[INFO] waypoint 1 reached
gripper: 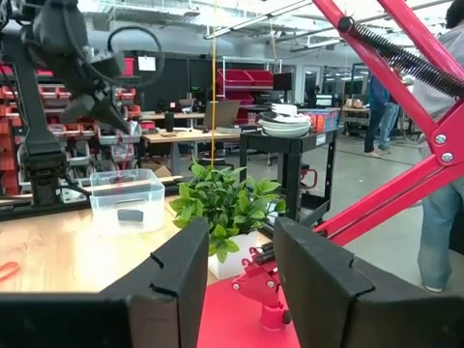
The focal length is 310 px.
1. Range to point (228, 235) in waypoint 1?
About 38.0 cm.
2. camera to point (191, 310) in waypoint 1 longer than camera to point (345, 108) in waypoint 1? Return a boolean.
False
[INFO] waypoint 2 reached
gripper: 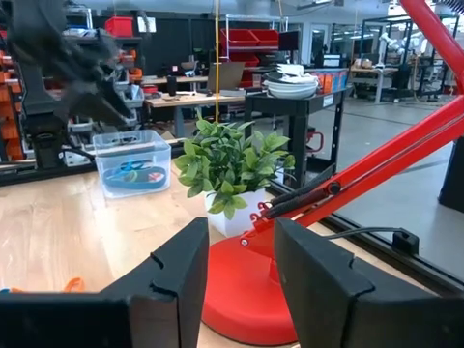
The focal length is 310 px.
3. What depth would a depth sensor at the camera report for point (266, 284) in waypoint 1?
About 29.9 cm.
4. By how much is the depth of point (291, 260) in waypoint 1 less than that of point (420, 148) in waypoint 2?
13.8 cm.
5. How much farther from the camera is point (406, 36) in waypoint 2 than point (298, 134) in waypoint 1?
291.2 cm.
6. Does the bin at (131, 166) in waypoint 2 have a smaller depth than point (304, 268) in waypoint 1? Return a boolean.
False
